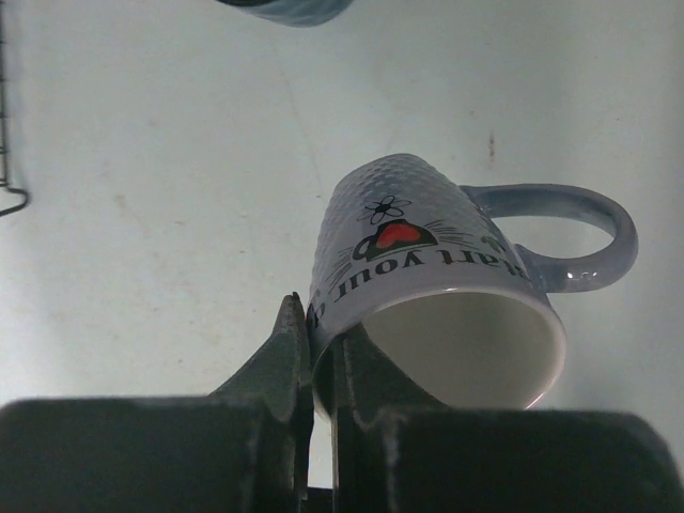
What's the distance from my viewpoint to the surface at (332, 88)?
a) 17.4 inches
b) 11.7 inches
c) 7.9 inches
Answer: b
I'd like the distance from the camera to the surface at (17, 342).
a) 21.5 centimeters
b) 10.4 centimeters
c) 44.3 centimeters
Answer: c
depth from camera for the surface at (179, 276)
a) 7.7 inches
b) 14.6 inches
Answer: b
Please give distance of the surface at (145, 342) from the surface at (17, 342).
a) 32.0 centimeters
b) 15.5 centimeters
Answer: b
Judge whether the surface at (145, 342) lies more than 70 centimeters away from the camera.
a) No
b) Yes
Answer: a
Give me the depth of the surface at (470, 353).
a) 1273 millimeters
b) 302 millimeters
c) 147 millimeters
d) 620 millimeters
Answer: c
